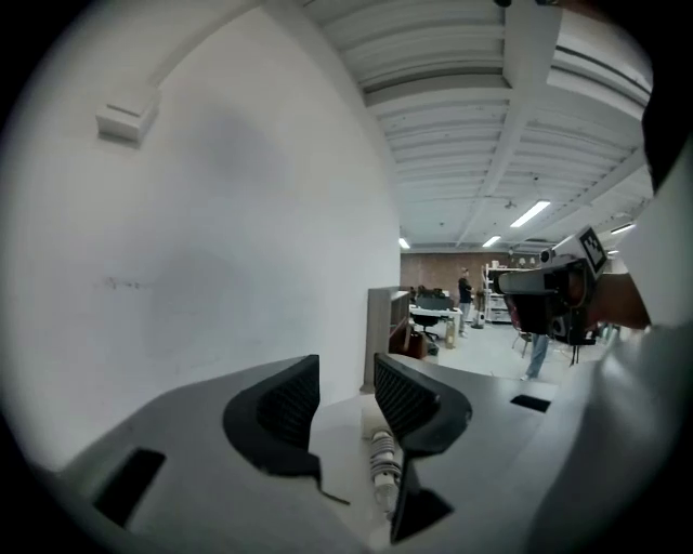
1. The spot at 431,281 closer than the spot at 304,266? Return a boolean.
False
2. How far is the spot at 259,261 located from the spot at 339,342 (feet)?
I'd say 1.6 ft.
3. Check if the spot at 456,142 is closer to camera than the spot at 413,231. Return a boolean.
True
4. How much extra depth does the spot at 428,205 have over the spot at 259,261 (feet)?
The gap is 8.6 ft.
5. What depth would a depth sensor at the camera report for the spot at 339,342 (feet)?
That's 2.3 ft.
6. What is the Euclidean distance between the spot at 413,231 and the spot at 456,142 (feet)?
Looks like 11.5 ft.
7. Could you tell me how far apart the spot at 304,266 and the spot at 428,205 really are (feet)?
Just about 11.0 ft.
